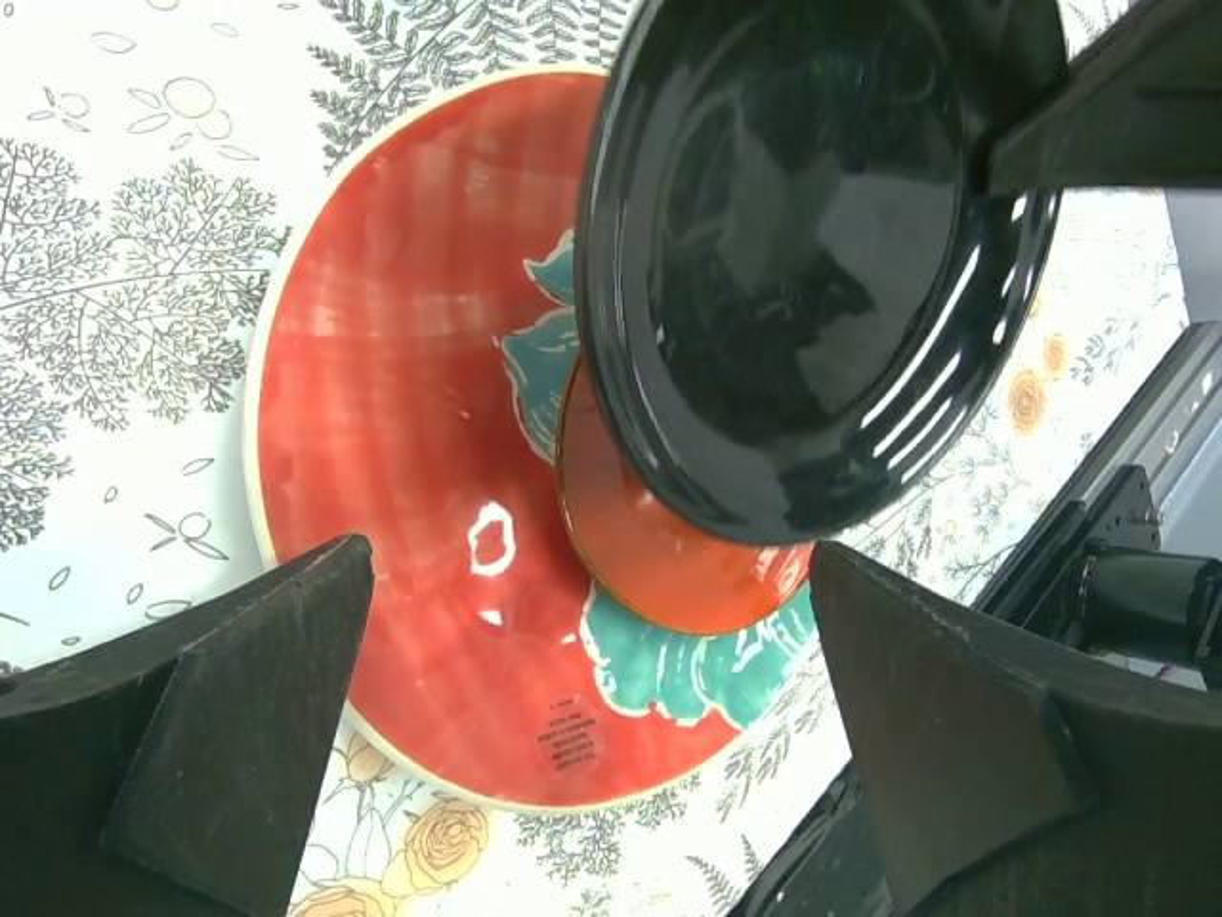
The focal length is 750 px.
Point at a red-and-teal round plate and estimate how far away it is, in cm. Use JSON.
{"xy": [417, 335], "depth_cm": 20.0}
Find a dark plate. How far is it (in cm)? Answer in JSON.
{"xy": [808, 285], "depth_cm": 18.6}
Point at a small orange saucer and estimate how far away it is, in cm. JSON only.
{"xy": [697, 583], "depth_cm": 23.8}
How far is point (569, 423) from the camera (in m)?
0.209
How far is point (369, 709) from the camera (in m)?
0.182
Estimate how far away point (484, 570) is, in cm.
21.4
